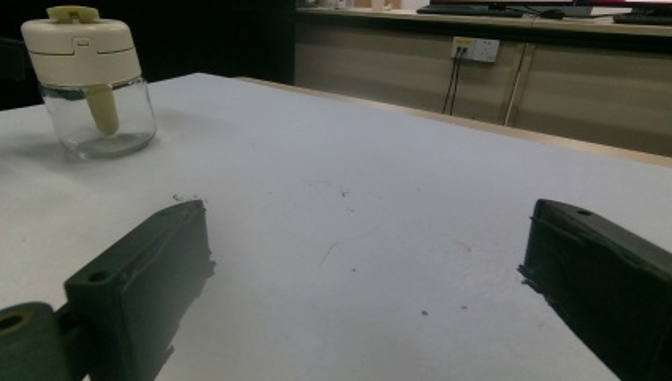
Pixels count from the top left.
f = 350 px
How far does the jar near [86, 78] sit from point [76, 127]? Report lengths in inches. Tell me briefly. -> The vector from point [76, 127] to the jar near [86, 78] has a length of 1.9 inches.
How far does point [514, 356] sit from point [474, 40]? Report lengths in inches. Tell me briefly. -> The vector from point [474, 40] to point [514, 356] has a length of 55.3 inches.
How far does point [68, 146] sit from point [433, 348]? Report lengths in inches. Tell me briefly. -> The vector from point [433, 348] to point [68, 146] has a length of 13.8 inches.
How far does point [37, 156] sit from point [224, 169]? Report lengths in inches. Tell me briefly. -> The vector from point [224, 169] to point [37, 156] has a length of 7.4 inches.
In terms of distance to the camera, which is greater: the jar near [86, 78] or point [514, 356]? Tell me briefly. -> For the jar near [86, 78] versus point [514, 356], the deeper object is the jar near [86, 78].
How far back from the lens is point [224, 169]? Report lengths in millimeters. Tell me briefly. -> The distance between the lens and point [224, 169] is 314 millimeters.
